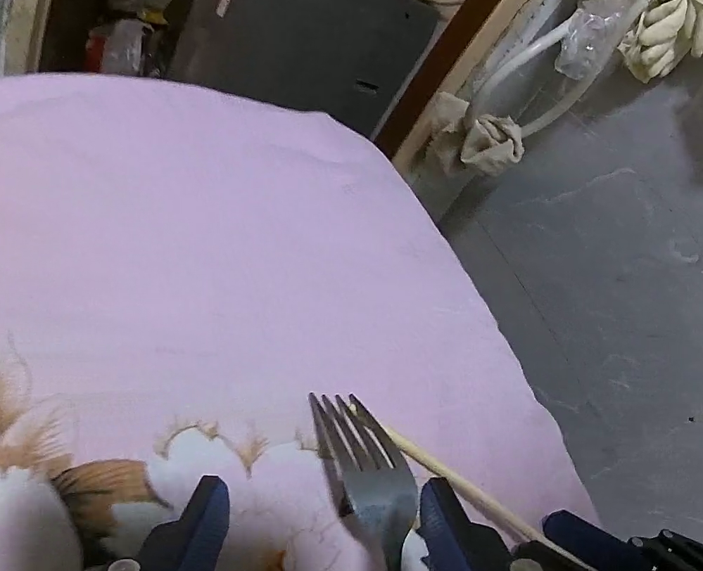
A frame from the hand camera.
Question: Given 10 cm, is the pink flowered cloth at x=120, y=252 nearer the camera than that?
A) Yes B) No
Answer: B) No

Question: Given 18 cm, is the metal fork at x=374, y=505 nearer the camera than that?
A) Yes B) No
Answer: A) Yes

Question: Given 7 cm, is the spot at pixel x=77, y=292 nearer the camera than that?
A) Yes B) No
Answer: B) No

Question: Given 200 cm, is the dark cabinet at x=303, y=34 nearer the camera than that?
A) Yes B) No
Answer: A) Yes

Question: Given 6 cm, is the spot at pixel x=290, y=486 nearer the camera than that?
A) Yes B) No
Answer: B) No

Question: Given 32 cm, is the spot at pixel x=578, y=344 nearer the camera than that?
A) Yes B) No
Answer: B) No

